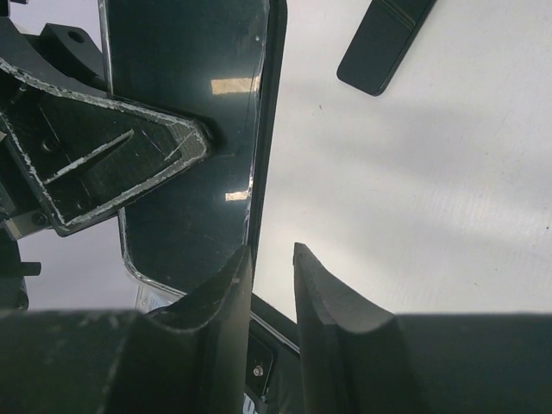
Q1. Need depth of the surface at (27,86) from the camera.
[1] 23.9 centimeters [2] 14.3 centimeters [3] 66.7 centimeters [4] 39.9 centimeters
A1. [2]

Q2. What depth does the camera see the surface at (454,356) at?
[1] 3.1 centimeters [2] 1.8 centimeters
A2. [1]

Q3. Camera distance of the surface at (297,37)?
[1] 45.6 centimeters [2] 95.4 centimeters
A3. [1]

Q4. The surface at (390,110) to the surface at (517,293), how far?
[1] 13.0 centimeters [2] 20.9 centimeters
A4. [2]

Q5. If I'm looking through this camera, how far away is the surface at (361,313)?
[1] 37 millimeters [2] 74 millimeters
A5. [2]

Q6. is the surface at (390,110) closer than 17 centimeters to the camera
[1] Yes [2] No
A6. [2]

